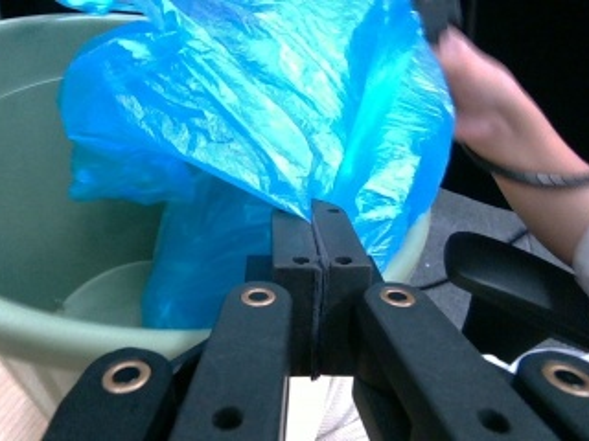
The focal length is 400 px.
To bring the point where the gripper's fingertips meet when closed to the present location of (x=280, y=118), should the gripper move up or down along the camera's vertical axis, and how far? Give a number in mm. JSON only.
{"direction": "up", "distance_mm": 36}

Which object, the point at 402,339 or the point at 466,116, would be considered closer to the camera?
the point at 402,339

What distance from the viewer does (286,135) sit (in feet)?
0.375

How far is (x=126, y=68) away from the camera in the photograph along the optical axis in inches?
4.30

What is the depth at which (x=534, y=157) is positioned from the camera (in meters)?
0.377

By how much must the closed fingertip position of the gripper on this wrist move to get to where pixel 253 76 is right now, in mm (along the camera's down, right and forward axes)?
(-50, -15, 6)

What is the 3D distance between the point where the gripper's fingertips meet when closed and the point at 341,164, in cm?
3.5

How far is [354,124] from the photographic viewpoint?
15.1 centimetres

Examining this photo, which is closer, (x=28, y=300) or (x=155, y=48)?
(x=155, y=48)

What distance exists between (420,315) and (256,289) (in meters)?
0.029

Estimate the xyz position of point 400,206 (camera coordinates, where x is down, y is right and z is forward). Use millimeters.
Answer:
(-4, 33, 130)

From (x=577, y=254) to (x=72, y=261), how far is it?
0.436 m

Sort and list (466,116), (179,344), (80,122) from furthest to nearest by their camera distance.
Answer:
(466,116) → (80,122) → (179,344)

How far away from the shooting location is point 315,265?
8.2cm

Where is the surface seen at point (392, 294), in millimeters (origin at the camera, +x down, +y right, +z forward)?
(14, 18, 76)

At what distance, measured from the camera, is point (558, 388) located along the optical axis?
0.181 ft

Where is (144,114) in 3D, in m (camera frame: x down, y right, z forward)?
(-0.029, -0.040, 0.104)

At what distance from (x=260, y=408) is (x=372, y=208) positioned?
3.46 inches

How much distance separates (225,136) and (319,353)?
0.199 feet

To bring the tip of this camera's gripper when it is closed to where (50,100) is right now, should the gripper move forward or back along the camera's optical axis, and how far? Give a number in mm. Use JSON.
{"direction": "forward", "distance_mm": 93}

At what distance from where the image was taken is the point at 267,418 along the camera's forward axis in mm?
49

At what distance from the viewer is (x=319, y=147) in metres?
0.122

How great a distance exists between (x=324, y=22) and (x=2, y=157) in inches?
6.75

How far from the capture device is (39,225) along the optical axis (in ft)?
0.718

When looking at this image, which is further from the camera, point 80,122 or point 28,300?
point 28,300

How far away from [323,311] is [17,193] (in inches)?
7.81

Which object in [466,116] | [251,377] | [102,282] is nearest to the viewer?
[251,377]
